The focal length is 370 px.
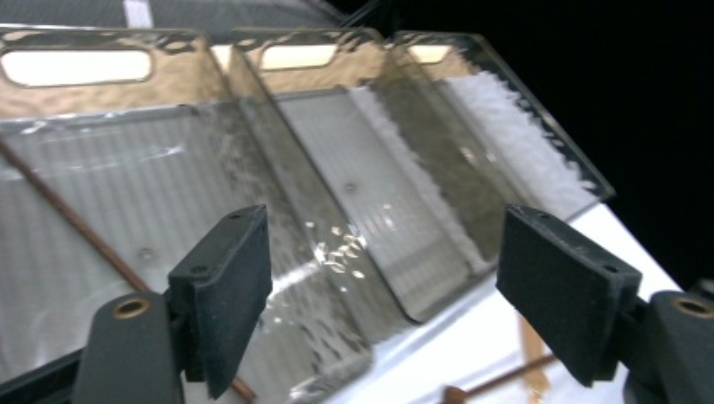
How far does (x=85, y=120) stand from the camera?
27.3 centimetres

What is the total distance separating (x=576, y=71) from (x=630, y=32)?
13.8 centimetres

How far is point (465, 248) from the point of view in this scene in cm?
35.8

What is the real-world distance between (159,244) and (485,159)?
279 millimetres

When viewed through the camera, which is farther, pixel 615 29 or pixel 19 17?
pixel 19 17

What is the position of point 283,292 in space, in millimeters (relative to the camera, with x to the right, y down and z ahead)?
(-52, 64, 261)

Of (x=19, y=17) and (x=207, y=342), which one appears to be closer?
(x=207, y=342)

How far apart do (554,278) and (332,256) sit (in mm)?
191

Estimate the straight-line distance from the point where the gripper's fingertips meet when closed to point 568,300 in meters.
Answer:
0.053

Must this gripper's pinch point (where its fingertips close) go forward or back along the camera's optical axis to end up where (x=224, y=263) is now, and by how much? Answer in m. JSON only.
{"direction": "back", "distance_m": 0.041}

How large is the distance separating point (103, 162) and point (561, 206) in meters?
0.468

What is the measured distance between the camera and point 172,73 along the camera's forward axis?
0.287 m

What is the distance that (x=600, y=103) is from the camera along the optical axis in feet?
3.178

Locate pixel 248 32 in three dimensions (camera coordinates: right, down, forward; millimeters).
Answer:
(-87, -136, 291)

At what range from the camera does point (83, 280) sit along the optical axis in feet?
0.720

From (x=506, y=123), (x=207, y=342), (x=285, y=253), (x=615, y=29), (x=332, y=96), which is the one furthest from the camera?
(x=615, y=29)

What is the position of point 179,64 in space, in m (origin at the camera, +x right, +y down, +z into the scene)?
(-0.138, -0.107, 0.282)

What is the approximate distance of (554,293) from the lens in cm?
8.1

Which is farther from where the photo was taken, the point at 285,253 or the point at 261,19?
the point at 261,19

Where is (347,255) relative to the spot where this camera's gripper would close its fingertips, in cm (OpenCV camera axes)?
(-1.6, 2.8, 13.0)

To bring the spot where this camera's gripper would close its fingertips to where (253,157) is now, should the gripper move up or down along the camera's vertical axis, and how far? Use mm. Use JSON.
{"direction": "up", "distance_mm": 38}

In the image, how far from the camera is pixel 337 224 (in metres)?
0.242

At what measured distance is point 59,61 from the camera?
0.779 ft

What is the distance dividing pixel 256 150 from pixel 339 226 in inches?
2.91

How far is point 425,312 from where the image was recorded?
29.3cm

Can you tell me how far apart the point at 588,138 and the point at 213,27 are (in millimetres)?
1332

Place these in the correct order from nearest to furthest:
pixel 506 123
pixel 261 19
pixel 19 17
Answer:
pixel 506 123, pixel 19 17, pixel 261 19
